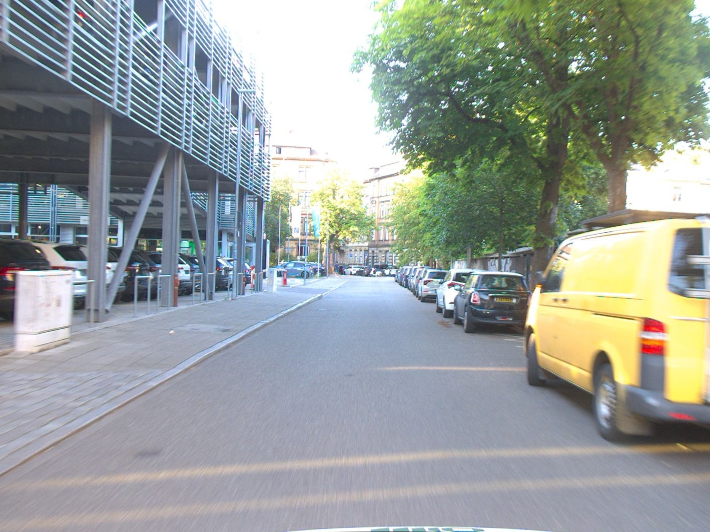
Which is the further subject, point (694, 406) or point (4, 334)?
point (4, 334)

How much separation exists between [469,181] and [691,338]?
76.9ft

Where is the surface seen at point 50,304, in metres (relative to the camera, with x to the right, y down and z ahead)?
(-4.58, 0.55, 11.05)

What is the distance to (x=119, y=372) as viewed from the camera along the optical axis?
32.7 ft

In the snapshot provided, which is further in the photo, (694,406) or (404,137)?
(404,137)

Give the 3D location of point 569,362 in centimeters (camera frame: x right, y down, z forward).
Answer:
(238, 102, 784)

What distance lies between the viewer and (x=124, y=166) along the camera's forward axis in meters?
31.1

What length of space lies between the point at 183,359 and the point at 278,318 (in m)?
9.02

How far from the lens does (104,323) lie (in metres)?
15.1

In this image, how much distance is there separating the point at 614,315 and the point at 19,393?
6.37 metres

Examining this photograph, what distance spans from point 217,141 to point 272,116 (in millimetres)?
12137

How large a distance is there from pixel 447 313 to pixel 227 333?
28.6ft

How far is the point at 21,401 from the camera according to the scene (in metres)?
7.71

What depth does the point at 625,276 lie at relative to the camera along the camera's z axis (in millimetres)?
6422

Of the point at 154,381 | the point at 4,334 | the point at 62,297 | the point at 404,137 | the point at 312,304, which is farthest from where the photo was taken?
the point at 312,304

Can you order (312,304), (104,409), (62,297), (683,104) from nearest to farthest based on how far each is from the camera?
1. (104,409)
2. (62,297)
3. (683,104)
4. (312,304)

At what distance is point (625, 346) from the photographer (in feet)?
20.3

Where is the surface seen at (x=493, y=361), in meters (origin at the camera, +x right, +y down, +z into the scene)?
(2.24, 1.48, 11.52)

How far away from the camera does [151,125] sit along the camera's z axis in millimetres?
20509

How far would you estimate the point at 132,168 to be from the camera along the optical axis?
31082mm

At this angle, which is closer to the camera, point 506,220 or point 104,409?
point 104,409

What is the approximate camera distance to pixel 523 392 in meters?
8.61

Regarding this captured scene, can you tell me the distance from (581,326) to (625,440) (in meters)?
1.36
